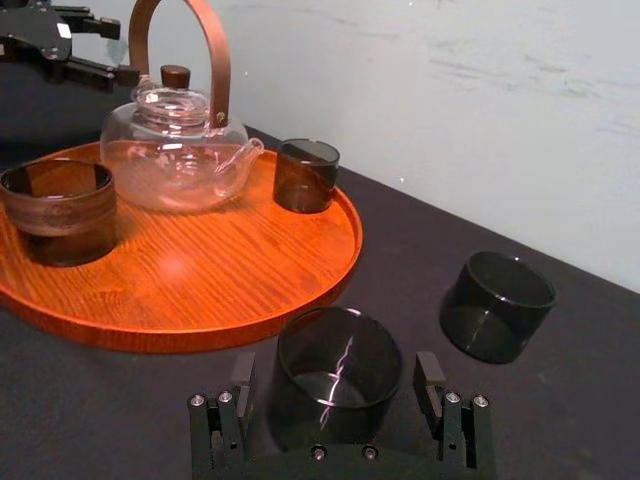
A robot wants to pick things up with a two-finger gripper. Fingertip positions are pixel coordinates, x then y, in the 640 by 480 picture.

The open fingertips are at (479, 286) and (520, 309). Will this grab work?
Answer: No

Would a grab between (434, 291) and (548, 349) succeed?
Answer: Yes

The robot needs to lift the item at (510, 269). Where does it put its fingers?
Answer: [[444, 278], [551, 336]]

